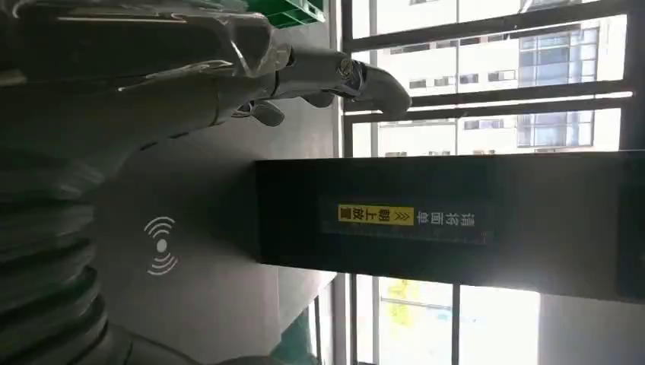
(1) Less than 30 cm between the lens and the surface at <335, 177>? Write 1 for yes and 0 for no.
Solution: 0
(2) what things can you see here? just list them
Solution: there's a dark robot hand, a grey surface with a white signal symbol, a dark column with a yellow and white label, something green, and some windows.
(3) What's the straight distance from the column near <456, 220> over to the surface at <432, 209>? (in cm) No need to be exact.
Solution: Approximately 3 cm.
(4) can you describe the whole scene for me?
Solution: the view is turned sideways, with a dark robot hand reaching in over a grey surface that has a white signal symbol on it. a dark column with chinese writing on it stands out against bright windows. another building can be seen through the glass.
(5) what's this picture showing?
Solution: it shows a dark robotic hand over a grey surface beside a dark column, with bright windows behind.
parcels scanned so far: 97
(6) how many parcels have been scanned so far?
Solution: 97 parcels have been scanned so far.
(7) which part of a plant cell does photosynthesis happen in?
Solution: the chloroplast
